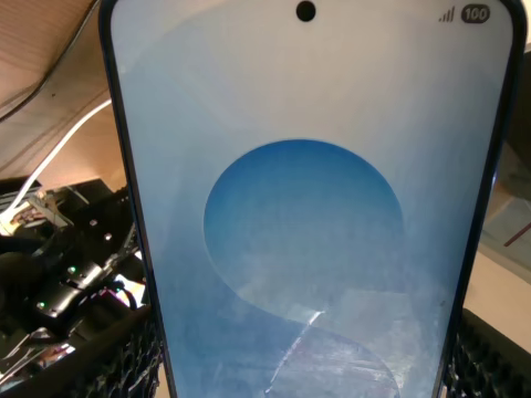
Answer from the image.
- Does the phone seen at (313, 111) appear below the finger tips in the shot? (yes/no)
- No.
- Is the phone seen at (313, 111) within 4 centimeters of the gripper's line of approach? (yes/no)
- No.
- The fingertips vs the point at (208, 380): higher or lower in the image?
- Higher.
